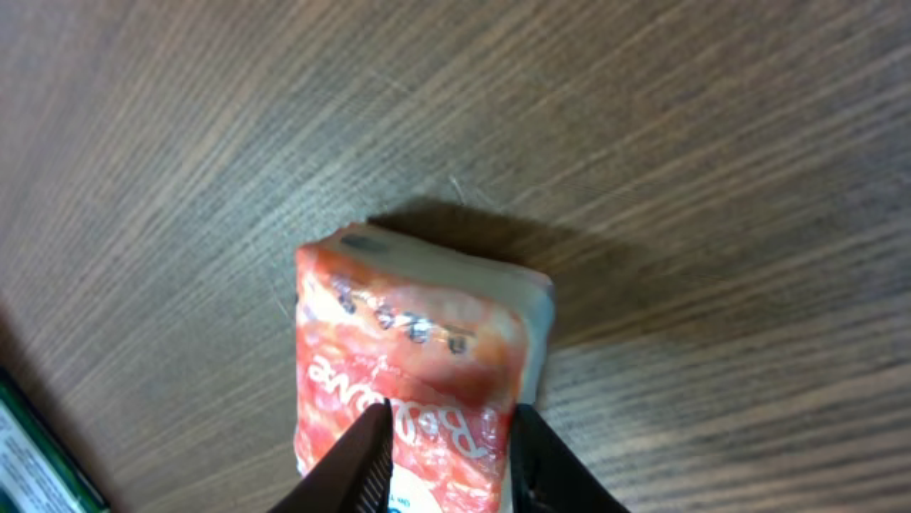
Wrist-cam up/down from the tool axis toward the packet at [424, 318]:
Up
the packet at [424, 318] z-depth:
3.5 inches
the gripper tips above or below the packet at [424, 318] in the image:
Below
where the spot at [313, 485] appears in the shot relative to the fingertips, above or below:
Below
